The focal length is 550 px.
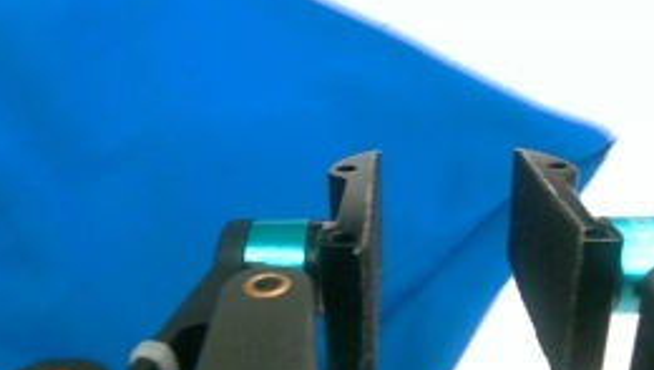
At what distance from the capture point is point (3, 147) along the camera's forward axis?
236 mm

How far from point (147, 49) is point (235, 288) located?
22.1 centimetres

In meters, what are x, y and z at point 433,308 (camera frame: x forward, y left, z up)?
(0.177, -0.035, -0.041)

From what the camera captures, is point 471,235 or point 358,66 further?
point 358,66

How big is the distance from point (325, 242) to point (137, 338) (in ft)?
0.403

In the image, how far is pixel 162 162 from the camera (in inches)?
8.85

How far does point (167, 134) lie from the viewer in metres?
0.234

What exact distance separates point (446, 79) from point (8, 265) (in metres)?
0.185

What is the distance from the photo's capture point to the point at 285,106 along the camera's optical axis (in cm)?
23.9

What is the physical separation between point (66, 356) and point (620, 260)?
16.7cm

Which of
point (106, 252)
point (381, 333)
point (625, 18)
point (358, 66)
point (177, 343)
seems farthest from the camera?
point (625, 18)

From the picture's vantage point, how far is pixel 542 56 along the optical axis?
0.258 metres

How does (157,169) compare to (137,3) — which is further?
(137,3)

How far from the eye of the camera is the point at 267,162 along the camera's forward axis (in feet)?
0.725

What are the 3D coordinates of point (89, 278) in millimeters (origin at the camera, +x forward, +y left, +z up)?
(196, 80, -32)

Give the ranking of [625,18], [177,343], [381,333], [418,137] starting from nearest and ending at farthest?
[177,343] → [381,333] → [418,137] → [625,18]

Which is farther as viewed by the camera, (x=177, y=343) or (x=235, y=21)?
(x=235, y=21)

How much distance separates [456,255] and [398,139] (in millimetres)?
58

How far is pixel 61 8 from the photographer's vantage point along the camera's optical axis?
11.45 inches

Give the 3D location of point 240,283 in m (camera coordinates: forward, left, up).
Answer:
(0.074, 0.011, -0.013)

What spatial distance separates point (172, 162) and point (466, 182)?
0.116 m

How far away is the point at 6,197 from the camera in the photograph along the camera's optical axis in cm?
22.0

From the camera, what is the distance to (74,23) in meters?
0.283
